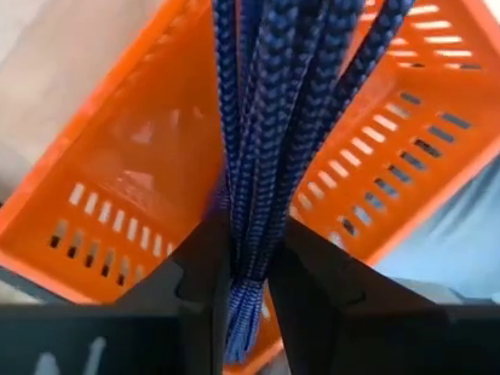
Distance from the claw tips to the orange bin at (430,97) is estimated at 10.7 centimetres.
